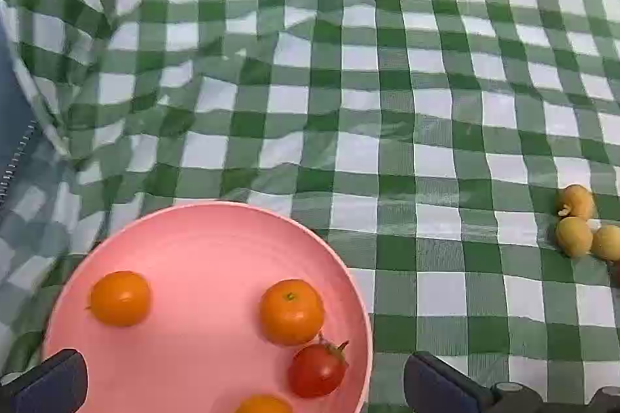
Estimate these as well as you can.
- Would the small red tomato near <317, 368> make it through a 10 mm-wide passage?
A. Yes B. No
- B
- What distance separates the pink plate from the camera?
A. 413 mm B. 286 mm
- B
